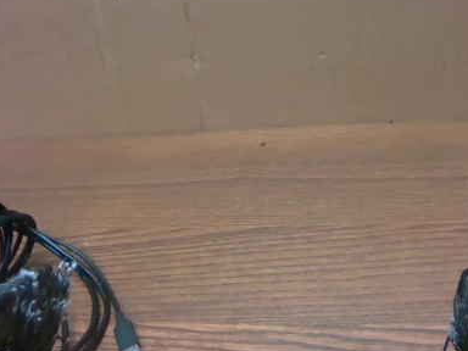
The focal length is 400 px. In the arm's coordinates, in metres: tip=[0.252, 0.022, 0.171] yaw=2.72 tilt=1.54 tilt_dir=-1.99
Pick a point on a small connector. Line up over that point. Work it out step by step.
Small connector: at (128, 344)
Going straight down, the gripper lands: below the image
Gap right in the image ≈ -0.120 m
Gap up in the image ≈ 0.125 m
Image right, in the arm's axes = (cos(yaw), sin(yaw)) = (cos(2.72), sin(2.72)) = (-0.912, 0.409)
Image up, in the arm's axes = (-sin(yaw), cos(yaw)) = (-0.409, -0.912)
Move = gap right · image right + gap up · image up = -0.120 · (-0.912, 0.409) + 0.125 · (-0.409, -0.912) = (0.058, -0.163) m
New position = tip + move = (0.252, 0.022) + (0.058, -0.163) = (0.310, -0.141) m
Distance to move = √(0.058² + (-0.163)²) = 0.173 m
Already lined up (within 0.02 m)? 0.173 ≥ 0.02, so no
